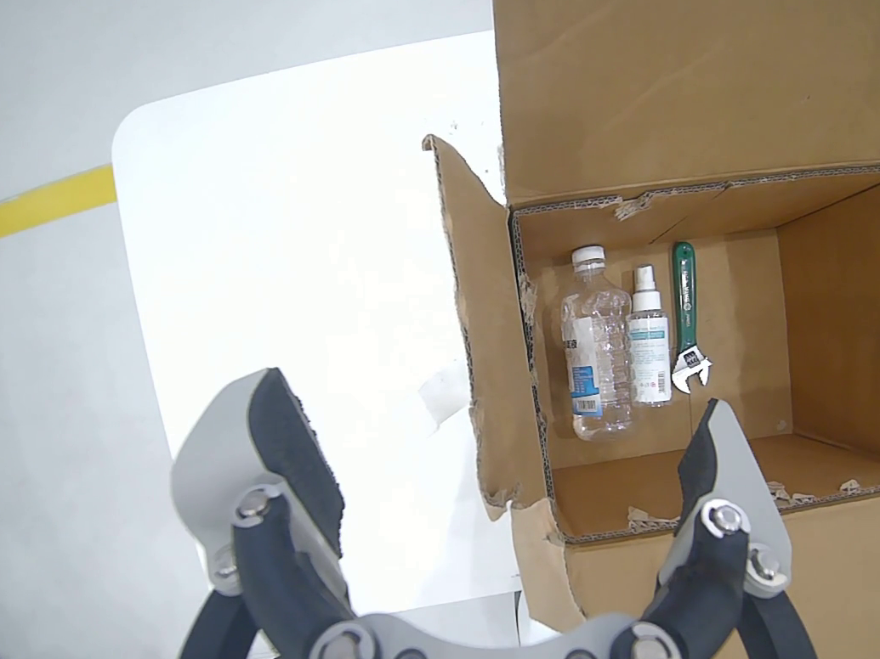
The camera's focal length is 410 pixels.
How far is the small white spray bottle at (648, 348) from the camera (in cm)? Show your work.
Real span ≈ 14.2 cm
Endpoints: (646, 265), (651, 405)
Span in pixels = √((651 − 646)² + (405 − 265)²) = 140 px
Depth = focal length × real span / span in pixels = 410 × 14.2 / 140 = 41.6 cm
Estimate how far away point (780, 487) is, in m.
0.318
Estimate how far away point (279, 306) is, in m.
0.421
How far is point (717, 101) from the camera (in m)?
0.209
